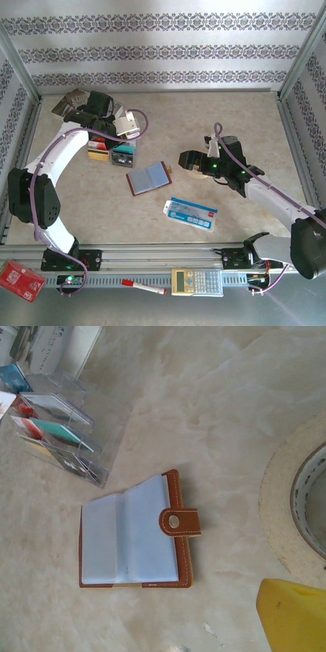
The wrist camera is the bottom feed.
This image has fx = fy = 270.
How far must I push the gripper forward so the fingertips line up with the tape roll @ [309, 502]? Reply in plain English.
Along where the gripper points, the separation between its tips and the tape roll @ [309, 502] is 9.0 cm.
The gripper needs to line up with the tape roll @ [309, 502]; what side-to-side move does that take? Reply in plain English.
Taken left-right from the claw, the tape roll @ [309, 502] is located 12.5 cm to the right.
